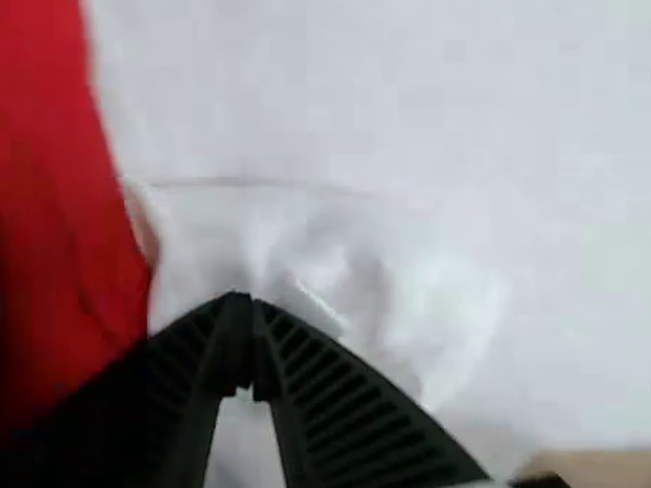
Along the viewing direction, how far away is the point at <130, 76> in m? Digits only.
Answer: 0.109
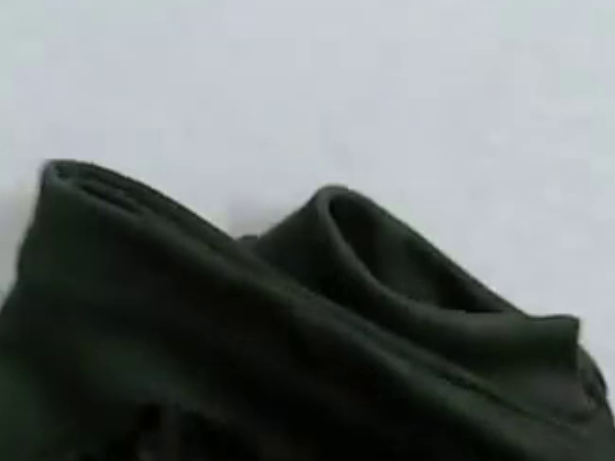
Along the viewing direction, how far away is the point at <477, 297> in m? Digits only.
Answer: 0.159
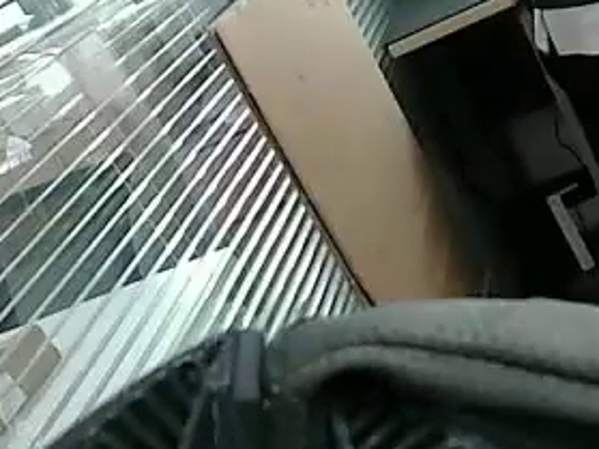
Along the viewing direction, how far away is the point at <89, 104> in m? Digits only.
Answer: 1.199
